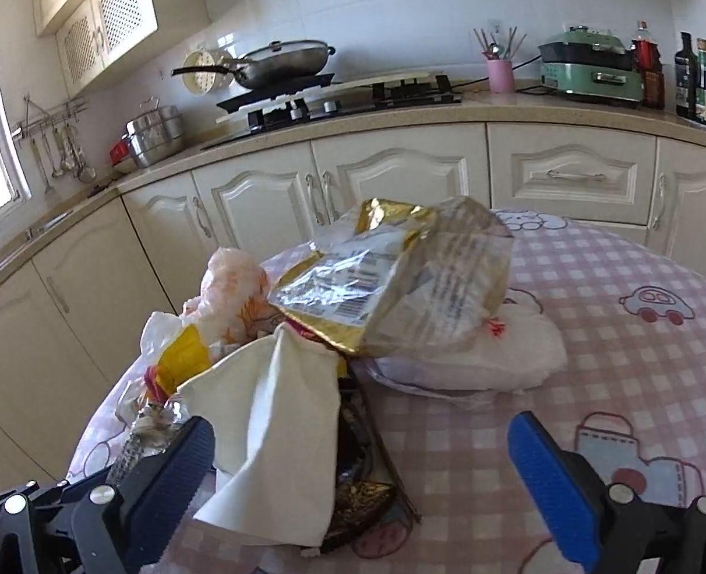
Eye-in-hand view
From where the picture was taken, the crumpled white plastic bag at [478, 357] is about 16.8 centimeters away.
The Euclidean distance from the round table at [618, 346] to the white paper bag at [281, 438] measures 21.1 centimeters.
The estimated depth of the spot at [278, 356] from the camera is 13.8 centimeters.
